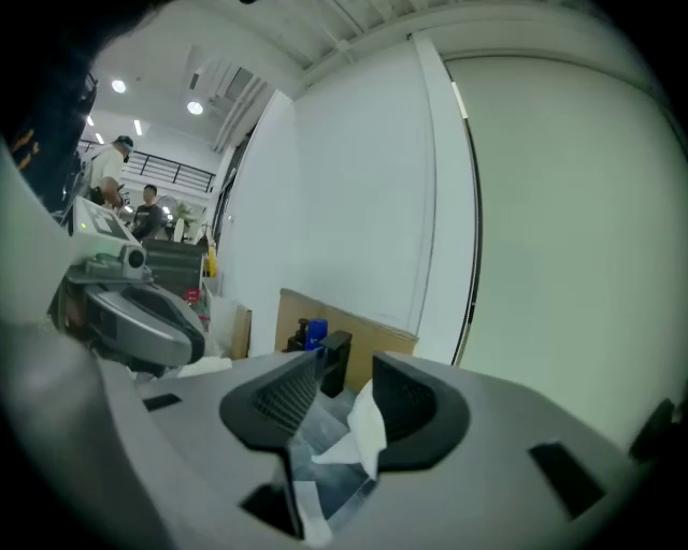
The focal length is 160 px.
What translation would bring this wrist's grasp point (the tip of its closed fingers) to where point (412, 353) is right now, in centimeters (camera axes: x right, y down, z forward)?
(16.7, 14.1, 22.9)

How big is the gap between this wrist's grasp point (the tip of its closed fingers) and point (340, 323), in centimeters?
38.6

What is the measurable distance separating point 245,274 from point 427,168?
120.3 cm

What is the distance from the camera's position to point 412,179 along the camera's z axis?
41.5cm

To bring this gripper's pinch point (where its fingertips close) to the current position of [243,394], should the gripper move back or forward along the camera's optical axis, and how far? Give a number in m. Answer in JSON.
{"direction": "back", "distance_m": 0.064}

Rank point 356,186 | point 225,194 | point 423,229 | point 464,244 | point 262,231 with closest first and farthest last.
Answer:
point 464,244 < point 423,229 < point 356,186 < point 262,231 < point 225,194

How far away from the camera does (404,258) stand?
41.0 centimetres

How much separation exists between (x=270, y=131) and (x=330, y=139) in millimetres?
1278

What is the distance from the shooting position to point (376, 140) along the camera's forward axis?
0.50 m

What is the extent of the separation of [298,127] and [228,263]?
135.2 cm

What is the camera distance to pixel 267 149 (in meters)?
1.23

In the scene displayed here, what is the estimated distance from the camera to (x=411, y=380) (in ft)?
0.22

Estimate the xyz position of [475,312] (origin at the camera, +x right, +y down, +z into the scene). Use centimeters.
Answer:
(38.6, 12.0, 38.7)

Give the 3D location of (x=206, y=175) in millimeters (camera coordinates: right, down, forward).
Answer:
(-4369, -3059, 3801)

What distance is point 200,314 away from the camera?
34.03 inches

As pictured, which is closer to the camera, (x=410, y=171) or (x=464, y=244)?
(x=464, y=244)

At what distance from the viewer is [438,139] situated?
345 millimetres

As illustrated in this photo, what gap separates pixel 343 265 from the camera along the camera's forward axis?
0.53 metres

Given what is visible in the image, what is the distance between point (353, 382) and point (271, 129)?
7.235ft

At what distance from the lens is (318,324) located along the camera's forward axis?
0.41m

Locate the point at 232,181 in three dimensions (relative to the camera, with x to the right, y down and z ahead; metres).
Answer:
(-2.483, -2.023, 2.937)

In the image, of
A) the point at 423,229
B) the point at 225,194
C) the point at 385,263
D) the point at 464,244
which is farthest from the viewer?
the point at 225,194

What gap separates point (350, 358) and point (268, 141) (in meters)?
1.92

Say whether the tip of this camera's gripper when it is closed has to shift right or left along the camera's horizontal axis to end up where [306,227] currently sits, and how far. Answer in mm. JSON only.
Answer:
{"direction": "left", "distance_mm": 150}

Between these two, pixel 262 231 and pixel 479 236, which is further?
pixel 262 231

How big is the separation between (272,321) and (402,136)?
3.189 feet

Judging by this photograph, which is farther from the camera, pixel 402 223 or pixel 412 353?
pixel 402 223
